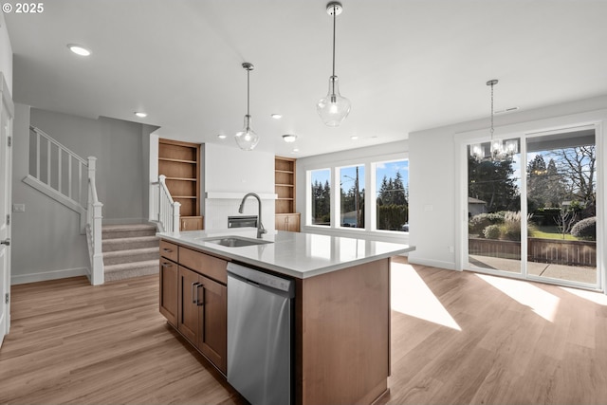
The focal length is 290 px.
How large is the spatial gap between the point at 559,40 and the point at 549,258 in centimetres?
314

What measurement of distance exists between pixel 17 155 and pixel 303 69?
4051mm

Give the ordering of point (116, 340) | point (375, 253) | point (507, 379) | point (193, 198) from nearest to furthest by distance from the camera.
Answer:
point (375, 253), point (507, 379), point (116, 340), point (193, 198)

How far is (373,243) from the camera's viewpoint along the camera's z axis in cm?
206

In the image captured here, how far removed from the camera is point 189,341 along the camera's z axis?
233 centimetres

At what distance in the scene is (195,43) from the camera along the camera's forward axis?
2516 millimetres

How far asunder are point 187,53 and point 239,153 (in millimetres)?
4473

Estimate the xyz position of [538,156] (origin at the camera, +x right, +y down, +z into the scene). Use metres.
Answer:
(3.48, -0.69, 4.36)

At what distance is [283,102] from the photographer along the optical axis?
4.00 m

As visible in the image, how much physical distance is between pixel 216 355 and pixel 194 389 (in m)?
0.22

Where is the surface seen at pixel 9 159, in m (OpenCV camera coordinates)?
(-2.63, -0.38, 2.64)

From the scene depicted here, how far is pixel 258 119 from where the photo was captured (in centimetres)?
482

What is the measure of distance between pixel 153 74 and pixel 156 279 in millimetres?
2889

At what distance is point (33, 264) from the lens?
4.21m

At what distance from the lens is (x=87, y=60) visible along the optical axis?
2.81 m

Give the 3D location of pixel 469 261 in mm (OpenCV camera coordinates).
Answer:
(2819, 1001, 5012)

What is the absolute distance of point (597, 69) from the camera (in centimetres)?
302

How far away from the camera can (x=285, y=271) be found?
134 cm

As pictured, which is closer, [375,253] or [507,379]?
[375,253]

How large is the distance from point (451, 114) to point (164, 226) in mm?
5199

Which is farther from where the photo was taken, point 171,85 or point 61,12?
point 171,85

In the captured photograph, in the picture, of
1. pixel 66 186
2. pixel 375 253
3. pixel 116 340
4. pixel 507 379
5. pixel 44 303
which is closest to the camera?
pixel 375 253

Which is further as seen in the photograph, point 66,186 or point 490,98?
point 66,186
